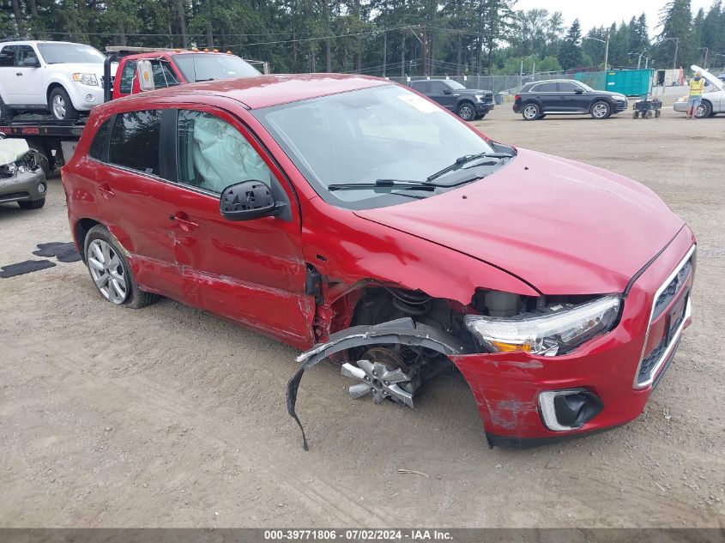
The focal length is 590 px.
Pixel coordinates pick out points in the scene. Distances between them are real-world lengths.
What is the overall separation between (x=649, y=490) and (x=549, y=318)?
3.05 feet

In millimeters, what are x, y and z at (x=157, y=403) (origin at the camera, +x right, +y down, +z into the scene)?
(-1265, 815, 3646)

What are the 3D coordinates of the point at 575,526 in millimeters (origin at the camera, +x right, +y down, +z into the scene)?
(893, 1070, 2480)

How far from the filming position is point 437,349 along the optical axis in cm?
276

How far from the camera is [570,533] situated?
2.45 m

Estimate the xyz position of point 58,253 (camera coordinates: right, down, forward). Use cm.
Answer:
(-355, -21, 691)

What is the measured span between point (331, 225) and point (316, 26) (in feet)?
202

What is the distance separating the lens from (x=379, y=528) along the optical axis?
256 centimetres

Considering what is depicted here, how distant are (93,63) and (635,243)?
1177 cm

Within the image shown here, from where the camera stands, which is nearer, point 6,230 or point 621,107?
point 6,230

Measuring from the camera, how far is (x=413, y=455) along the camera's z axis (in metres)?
3.01

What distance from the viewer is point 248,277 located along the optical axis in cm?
365

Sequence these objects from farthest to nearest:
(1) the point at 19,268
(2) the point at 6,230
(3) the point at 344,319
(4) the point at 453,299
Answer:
(2) the point at 6,230 → (1) the point at 19,268 → (3) the point at 344,319 → (4) the point at 453,299

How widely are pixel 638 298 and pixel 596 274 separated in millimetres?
206

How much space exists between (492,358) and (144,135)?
10.1ft

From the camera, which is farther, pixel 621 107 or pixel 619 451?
pixel 621 107

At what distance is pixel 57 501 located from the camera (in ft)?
9.37

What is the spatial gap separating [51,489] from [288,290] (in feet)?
5.13

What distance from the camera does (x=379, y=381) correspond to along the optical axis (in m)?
3.31

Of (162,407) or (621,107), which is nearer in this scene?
(162,407)

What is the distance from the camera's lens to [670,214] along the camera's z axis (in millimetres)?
3426

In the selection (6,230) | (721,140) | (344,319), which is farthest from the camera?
(721,140)

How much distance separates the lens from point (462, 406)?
11.1ft
